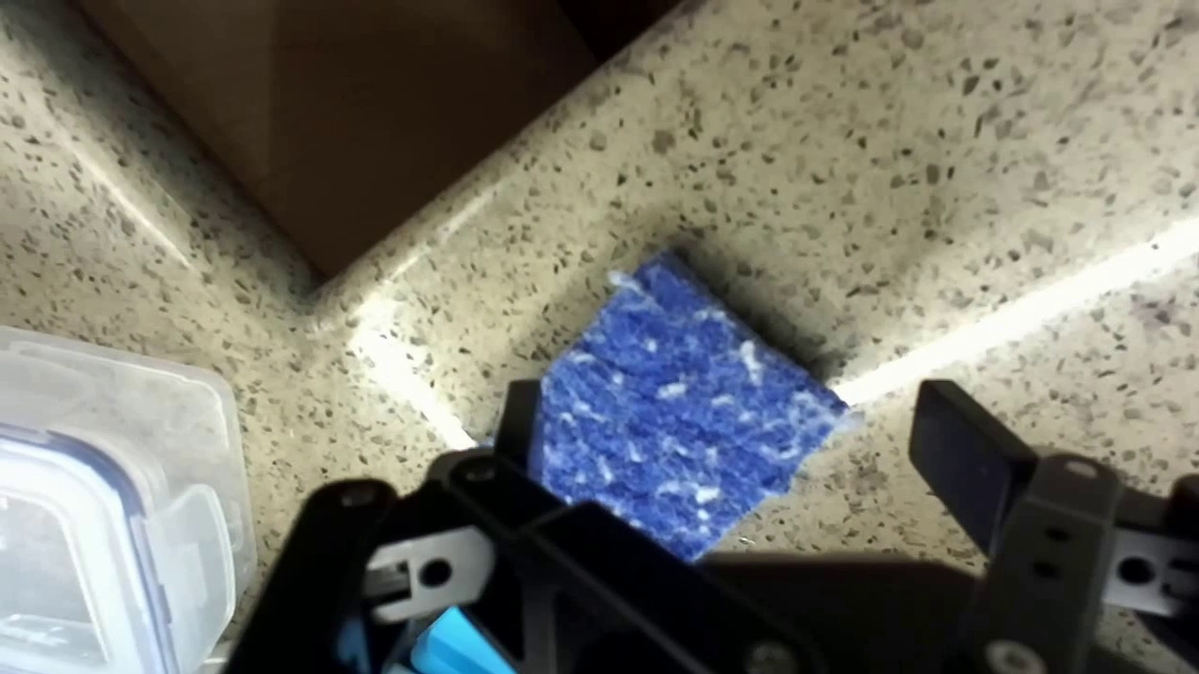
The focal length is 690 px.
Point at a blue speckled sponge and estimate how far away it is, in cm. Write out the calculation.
Position in the image: (688, 417)
Edges: (574, 344), (770, 495)
Span in the image = √((770 − 574)² + (495 − 344)²) = 247 px
Actual span ≈ 6.6 cm
Depth = focal length × actual span ÷ span in the image = 690 × 6.6 ÷ 247 = 18.4 cm
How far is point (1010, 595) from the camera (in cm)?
8.0
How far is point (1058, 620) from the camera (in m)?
0.08
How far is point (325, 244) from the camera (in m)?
0.25
